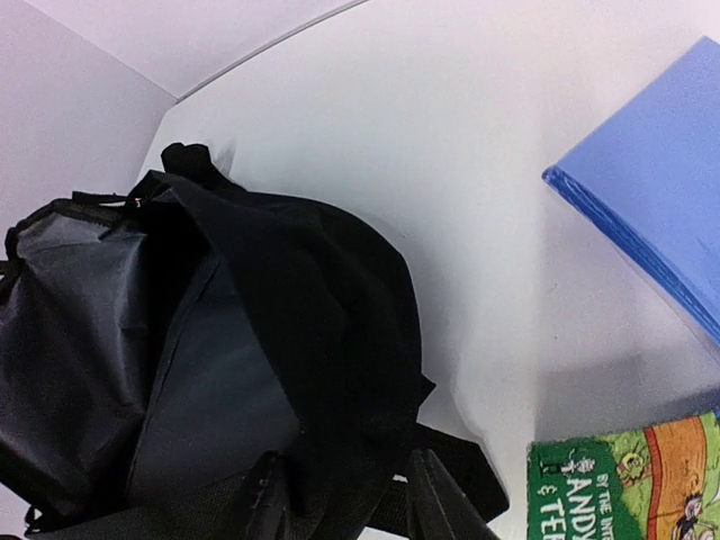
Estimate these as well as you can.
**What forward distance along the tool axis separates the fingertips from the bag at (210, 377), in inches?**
about 5.0 inches

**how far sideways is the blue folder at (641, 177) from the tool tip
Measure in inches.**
right: 4.6 inches

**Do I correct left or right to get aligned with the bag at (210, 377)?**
left

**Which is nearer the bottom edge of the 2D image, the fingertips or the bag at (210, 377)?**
the fingertips

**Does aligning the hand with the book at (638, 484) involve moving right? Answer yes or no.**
yes

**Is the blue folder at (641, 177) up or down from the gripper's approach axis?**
up

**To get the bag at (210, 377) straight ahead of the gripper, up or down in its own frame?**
down

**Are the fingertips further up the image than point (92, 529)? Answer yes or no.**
yes

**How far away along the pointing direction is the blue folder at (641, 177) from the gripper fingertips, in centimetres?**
about 6.8 centimetres

